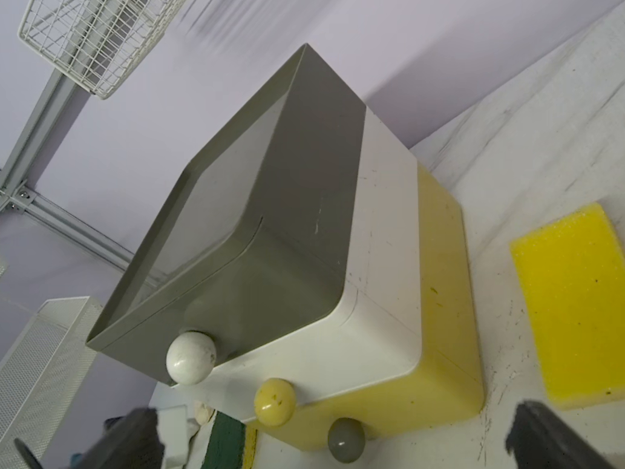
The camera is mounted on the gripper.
Measured across, the white knob @ (191, 357) comes to 0.027 m.
As far as I can tell, the white knob @ (191, 357) is 0.228 m from the camera.
